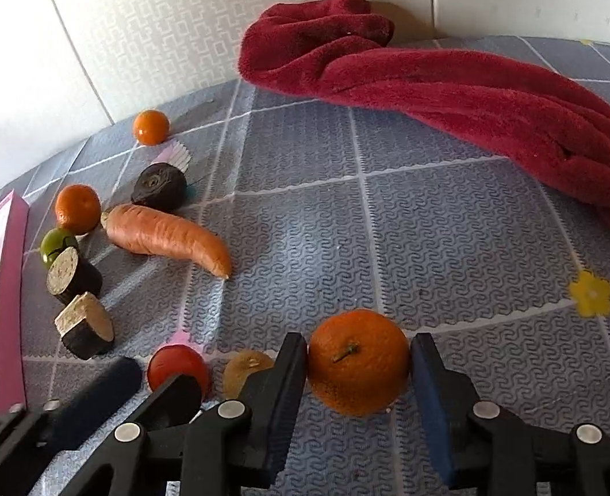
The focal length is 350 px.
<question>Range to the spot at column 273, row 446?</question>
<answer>72mm</answer>
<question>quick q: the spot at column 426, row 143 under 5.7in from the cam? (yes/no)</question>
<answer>no</answer>
